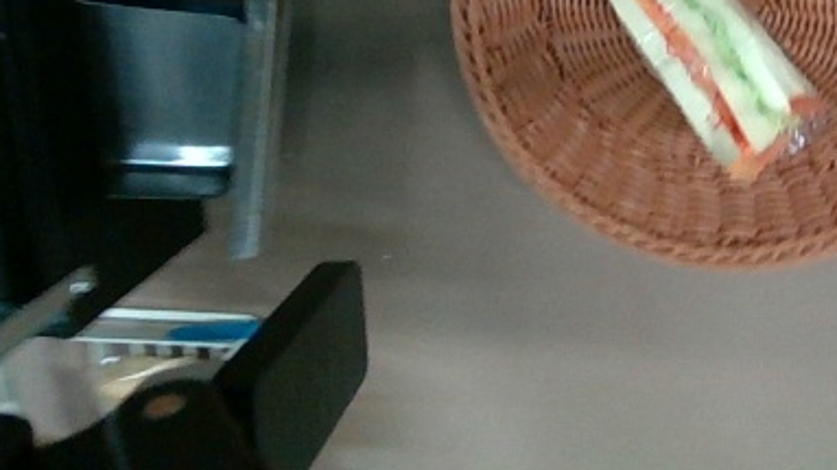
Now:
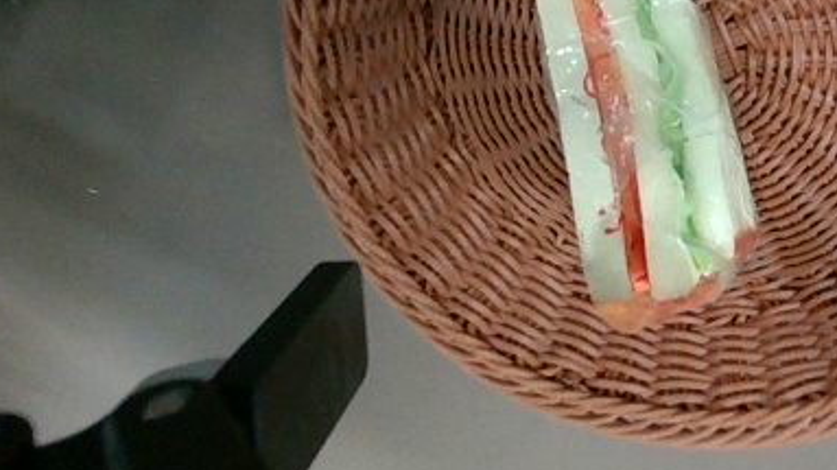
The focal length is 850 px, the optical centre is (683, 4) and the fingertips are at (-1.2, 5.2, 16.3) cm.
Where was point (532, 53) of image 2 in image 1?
[628, 48]
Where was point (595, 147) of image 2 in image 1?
[689, 84]
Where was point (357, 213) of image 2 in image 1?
[565, 190]
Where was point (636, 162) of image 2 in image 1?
[716, 82]
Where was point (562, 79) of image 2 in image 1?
[654, 54]
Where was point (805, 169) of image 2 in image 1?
[834, 48]
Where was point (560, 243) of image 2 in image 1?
[699, 162]
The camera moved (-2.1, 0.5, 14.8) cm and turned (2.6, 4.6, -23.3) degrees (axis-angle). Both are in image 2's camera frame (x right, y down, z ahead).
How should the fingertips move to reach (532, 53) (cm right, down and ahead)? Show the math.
In image 1: (628, 48)
Lens distortion: small
With the camera's turn undone = (628, 48) rotated by (-2.6, -4.6, 23.3) degrees = (540, 47)
Shift in x = 540 - 532 = 8 px, too small to triangulate
Estimated depth: about 33.8 cm
Right of the camera = (x - centre x) * depth / focal length = (532 - 683) * 33.8 / 850 = -6.0 cm
Down from the camera = (y - centre y) * depth / focal length = (53 - 4) * 33.8 / 850 = 1.9 cm
Offset = (right, down, depth) - fingertips = (-6.0, 1.9, 33.8) - (-1.2, 5.2, 16.3) = (-4.8, -3.3, 17.5) cm
If I closed now, would that point be between the fingertips? no
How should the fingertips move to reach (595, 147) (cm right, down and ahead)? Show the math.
In image 1: (689, 84)
Lens distortion: small
With the camera's turn undone = (689, 84) rotated by (-2.6, -4.6, 23.3) degrees = (582, 105)
Shift in y = 105 - 147 = -42 px
Pixels from centre = 105 - 4 = 101 px
Depth = (focal length * move down - pixels from centre * move ahead) / shift = (850 * 0.5 - 101 * 14.8) / (-42) = (425 - 1494.8) / (-42) = -1069.8 / (-42) = 25.5 cm
Right of the camera = (x - centre x) * depth / focal length = (595 - 683) * 25.5 / 850 = -2.6 cm
Down from the camera = (y - centre y) * depth / focal length = (147 - 4) * 25.5 / 850 = 4.3 cm
Offset = (right, down, depth) - fingertips = (-2.6, 4.3, 25.5) - (-1.2, 5.2, 16.3) = (-1.4, -0.9, 9.2) cm
If I closed now, would that point be between the fingertips? no
